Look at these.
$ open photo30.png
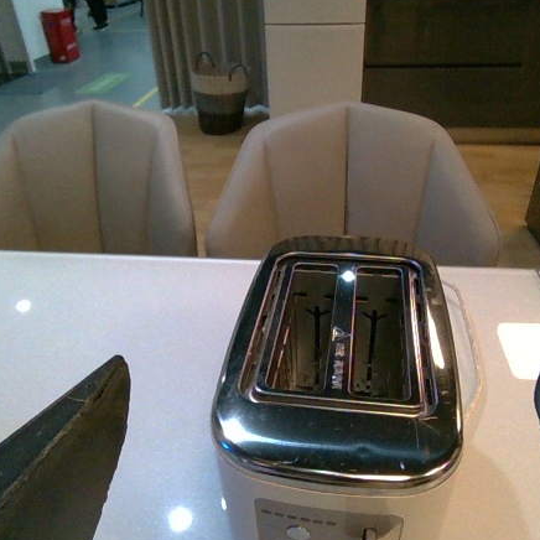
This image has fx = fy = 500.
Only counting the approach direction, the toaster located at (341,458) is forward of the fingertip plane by 10 cm.
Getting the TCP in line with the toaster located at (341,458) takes 2 cm right and 15 cm down.
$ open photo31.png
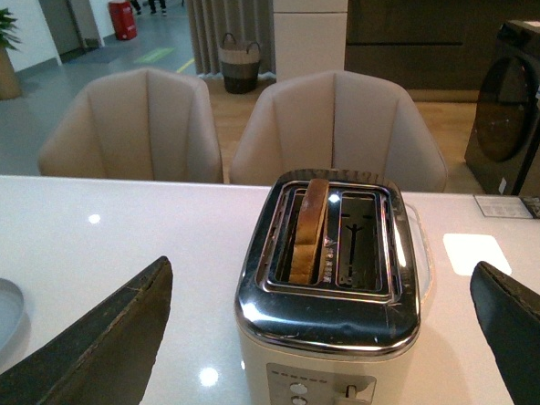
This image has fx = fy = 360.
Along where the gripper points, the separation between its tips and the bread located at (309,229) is 19 cm.
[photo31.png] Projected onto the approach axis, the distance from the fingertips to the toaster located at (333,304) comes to 12 cm.
